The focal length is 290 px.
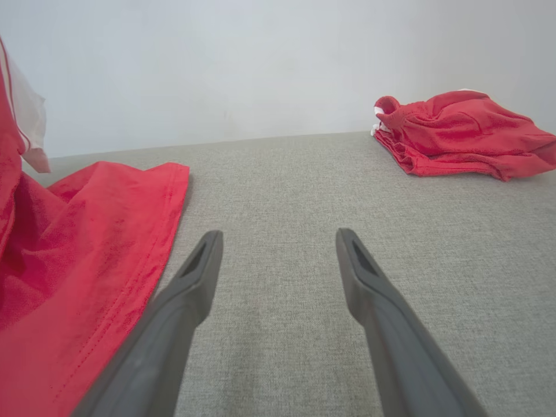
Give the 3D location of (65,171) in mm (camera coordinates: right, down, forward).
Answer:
(-277, -48, 373)

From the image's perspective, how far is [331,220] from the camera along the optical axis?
9.18 inches

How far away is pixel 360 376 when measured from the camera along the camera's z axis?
0.465 ft

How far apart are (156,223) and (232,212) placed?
6.3cm

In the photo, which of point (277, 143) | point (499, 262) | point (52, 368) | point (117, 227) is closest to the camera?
point (52, 368)

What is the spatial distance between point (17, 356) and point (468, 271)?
271mm

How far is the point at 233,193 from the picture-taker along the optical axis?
0.912 ft

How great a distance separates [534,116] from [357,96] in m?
0.367

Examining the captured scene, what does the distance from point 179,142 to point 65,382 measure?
0.524 m

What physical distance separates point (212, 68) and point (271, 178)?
1.101 ft

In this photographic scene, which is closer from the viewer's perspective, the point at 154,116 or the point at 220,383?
the point at 220,383

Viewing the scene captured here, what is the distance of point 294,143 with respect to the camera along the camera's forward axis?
0.387 m

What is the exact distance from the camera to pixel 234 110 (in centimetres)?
56.1

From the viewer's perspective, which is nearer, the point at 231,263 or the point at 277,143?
the point at 231,263

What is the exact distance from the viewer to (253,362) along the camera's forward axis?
0.504 feet

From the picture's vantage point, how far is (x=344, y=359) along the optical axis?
0.149 metres

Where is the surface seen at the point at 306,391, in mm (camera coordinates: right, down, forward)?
(14, 91, 140)

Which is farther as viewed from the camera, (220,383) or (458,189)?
(458,189)

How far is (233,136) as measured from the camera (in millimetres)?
591

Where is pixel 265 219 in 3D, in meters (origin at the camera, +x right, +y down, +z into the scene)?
(-0.010, 0.010, 0.242)

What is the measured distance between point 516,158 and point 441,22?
13.50 inches

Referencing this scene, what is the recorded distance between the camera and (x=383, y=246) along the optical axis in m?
0.206

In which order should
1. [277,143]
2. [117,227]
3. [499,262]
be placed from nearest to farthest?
[499,262]
[117,227]
[277,143]
